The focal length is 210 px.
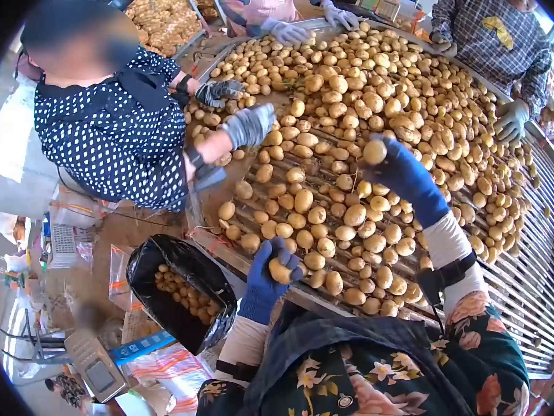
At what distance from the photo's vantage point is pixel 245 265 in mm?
440

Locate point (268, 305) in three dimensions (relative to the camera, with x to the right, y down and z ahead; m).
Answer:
(-0.018, 0.186, 0.376)

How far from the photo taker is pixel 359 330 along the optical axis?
23.3 cm

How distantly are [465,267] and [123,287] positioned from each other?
4.433ft

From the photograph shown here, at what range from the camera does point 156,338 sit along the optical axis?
0.663 m

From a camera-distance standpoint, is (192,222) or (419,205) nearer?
(419,205)

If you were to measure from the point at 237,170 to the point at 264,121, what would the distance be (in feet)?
0.564

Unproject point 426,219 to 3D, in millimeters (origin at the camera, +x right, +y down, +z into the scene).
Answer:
(254, 18, 295)

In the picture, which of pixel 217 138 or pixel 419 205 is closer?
pixel 419 205

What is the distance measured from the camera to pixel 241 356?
0.984 ft

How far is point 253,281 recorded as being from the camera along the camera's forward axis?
1.222 feet

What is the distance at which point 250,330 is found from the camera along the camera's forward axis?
33.8cm

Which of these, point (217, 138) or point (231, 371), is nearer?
point (231, 371)

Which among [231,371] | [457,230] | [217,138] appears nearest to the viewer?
[457,230]

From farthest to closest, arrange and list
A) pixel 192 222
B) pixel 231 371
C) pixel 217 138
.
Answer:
pixel 192 222 > pixel 217 138 > pixel 231 371

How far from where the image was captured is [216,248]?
1.515 feet

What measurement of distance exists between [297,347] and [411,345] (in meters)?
0.145

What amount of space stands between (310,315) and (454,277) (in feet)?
1.097

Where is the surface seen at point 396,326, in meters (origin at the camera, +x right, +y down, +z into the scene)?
(0.164, 0.164, 0.227)

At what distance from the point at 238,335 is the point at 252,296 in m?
0.080

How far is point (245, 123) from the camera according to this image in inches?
16.14

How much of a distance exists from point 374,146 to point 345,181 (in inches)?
5.25

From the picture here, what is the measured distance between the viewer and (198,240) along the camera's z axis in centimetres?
48.0
